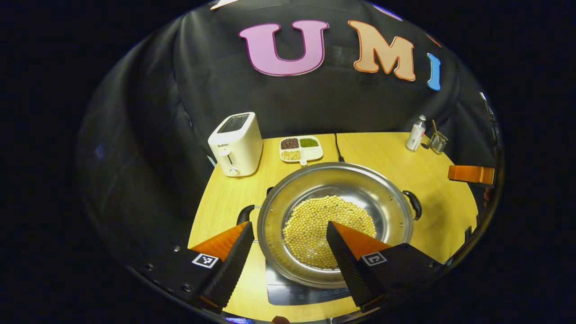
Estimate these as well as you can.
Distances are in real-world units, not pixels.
What is the distance between the spot at pixel (232, 194) and the spot at pixel (303, 68), measured point to point? A rough figure will do.

0.54 m

Determine whether the spot at pixel (283, 144) is positioned farther from the camera than the spot at pixel (331, 174). Return a boolean.

true

Distance of the spot at pixel (366, 170) from the lens? A rough figure will do.

0.27 m

How far does the spot at pixel (283, 144) sit from the spot at pixel (331, 174)? A rough figure will do.

0.31 m

Seen from the camera, which is farther off, the spot at pixel (177, 138) or the spot at pixel (303, 68)?

the spot at pixel (177, 138)

